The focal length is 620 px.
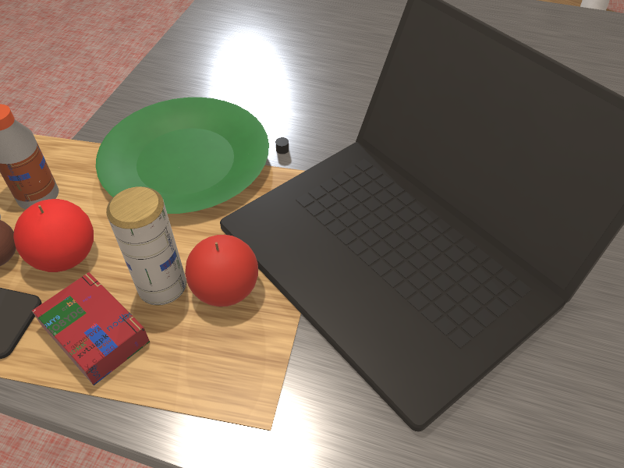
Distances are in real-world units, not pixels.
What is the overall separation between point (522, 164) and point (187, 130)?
17.37 inches

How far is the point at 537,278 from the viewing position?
65.9 centimetres

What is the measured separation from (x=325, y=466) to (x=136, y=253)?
0.263m

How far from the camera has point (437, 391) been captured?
1.897 ft

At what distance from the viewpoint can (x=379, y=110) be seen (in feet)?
2.521

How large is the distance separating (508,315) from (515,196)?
12.7cm

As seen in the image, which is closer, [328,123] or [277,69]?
[328,123]

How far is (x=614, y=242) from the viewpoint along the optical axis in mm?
709

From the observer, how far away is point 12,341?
625 millimetres

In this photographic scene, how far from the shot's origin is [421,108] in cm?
72.2

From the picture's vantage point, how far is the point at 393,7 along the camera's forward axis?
104.8cm

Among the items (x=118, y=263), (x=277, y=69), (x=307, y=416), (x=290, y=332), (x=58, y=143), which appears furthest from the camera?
(x=277, y=69)

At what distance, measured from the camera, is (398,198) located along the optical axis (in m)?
0.738

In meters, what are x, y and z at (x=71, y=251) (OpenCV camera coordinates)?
(-0.255, 0.019, 0.653)

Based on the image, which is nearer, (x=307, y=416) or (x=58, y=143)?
(x=307, y=416)

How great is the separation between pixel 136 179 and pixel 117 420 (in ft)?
1.040

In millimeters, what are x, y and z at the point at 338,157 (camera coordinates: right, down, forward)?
(33, -97, 788)

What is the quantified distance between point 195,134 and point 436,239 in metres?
0.357

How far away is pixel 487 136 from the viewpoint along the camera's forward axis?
0.667m

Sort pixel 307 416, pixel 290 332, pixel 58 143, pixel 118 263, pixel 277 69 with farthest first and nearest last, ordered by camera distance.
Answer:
pixel 277 69, pixel 58 143, pixel 118 263, pixel 290 332, pixel 307 416

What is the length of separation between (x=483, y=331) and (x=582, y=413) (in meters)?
0.115

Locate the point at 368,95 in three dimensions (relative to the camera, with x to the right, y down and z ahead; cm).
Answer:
(8.2, -20.1, 89.2)
